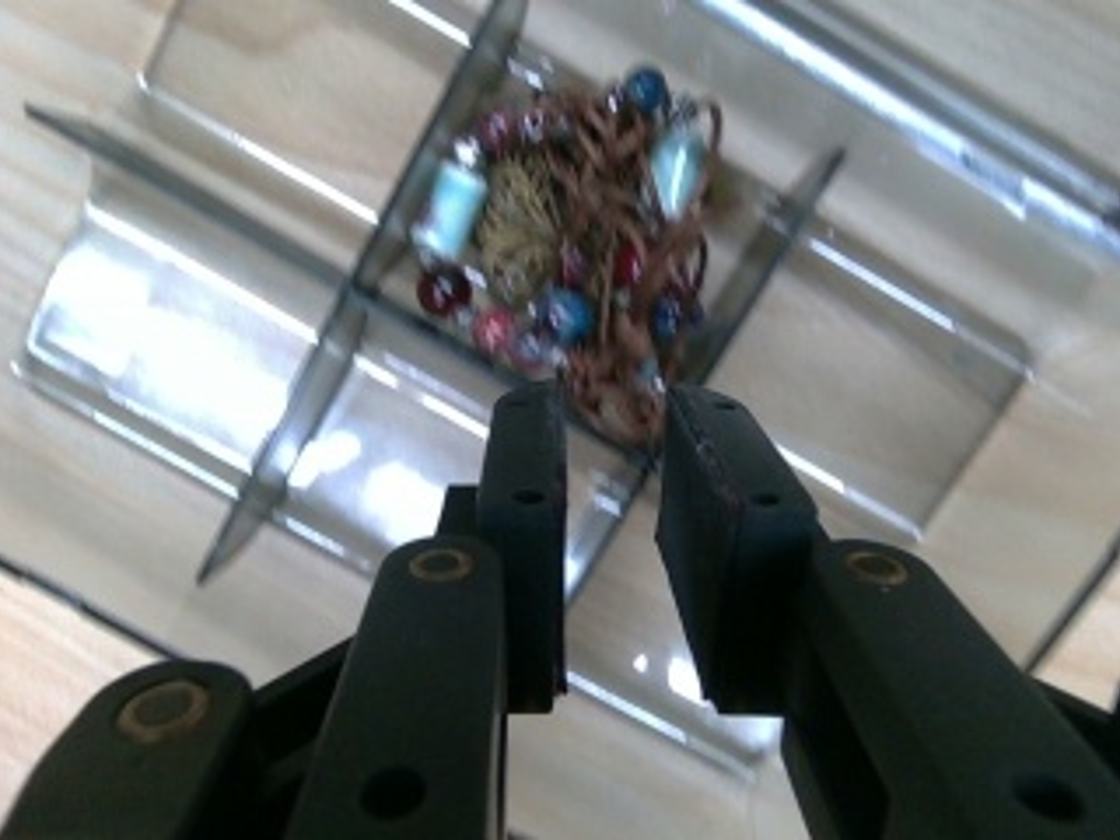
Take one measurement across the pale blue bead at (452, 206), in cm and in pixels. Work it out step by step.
Actual size: about 1.7 cm
Edge pixels: (433, 254), (468, 170)
Size in pixels = sqrt((468 - 433)^2 + (254 - 170)^2) = 91 px
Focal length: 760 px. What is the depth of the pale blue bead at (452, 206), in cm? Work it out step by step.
Distance from the camera = focal length * actual size / size in pixels = 760 * 1.7 / 91 = 14.2 cm
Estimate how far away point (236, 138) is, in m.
0.15
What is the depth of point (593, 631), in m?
0.16
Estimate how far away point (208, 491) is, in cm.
16.1
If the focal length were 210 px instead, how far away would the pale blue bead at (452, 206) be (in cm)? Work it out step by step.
Distance from the camera = focal length * actual size / size in pixels = 210 * 1.7 / 91 = 3.9 cm
